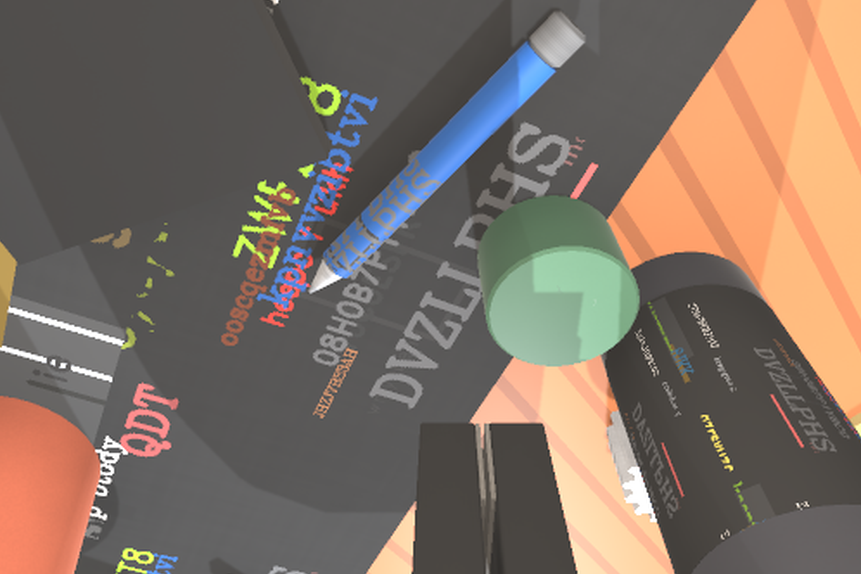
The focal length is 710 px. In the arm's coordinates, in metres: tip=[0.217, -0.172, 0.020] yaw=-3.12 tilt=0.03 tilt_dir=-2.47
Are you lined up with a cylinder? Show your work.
Cylinder: at (555, 282)
Going straight down, the gripper lands at: (457, 262)
Gap right in the picture ≈ 0.020 m
Gap up in the picture ≈ 0.012 m (measured in the arm's xy plane; from this camera angle, the point appears below the landing spot)
Picture right, in the arm's axes = (cos(yaw), sin(yaw)) = (cos(-3.12), sin(-3.12)) = (-1.000, -0.022)
Picture up, in the arm's axes = (-sin(yaw), cos(yaw)) = (0.022, -1.000)
Move = gap right · picture right + gap up · picture up = 0.020 · (-1.000, -0.022) + 0.012 · (0.022, -1.000) = (-0.020, -0.012) m
Goal = tip + move = (0.217, -0.172) + (-0.020, -0.012) = (0.197, -0.184) m
Length of the move = √((-0.020)² + (-0.012)²) = 0.023 m
Lined up (within 0.02 m)? 0.023 ≥ 0.02, so no
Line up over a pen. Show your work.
Pen: at (452, 146)
Going straight down, the gripper lands at: (457, 262)
Gap right in the picture ≈ -0.003 m
Gap up in the picture ≈ 0.039 m
Picture right, in the arm's axes = (cos(yaw), sin(yaw)) = (cos(-3.12), sin(-3.12)) = (-1.000, -0.022)
Picture up, in the arm's axes = (-sin(yaw), cos(yaw)) = (0.022, -1.000)
Move = gap right · picture right + gap up · picture up = -0.003 · (-1.000, -0.022) + 0.039 · (0.022, -1.000) = (0.004, -0.039) m
Goal = tip + move = (0.217, -0.172) + (0.004, -0.039) = (0.221, -0.211) m
Length of the move = √(0.004² + (-0.039)²) = 0.039 m
Lined up already (within 0.02 m)? 0.039 ≥ 0.02, so no
